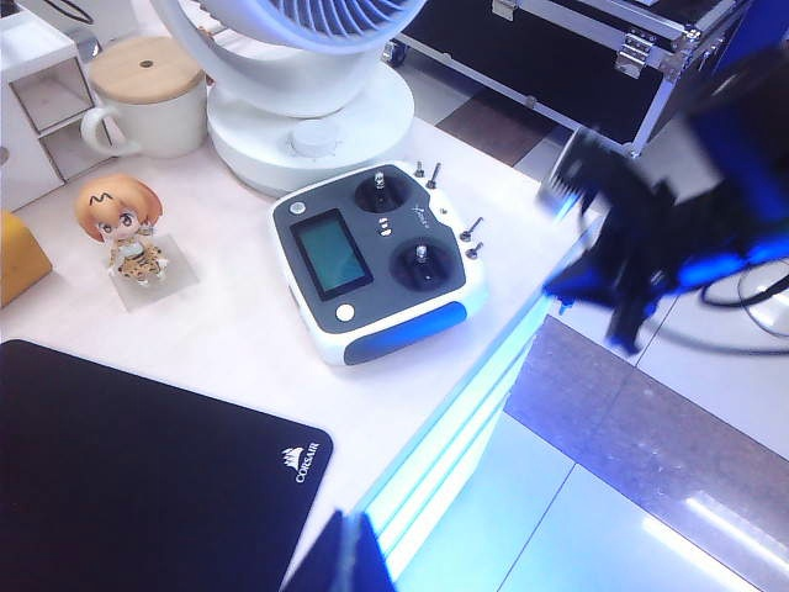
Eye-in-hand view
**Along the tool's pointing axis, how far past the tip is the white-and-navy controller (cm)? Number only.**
33.1

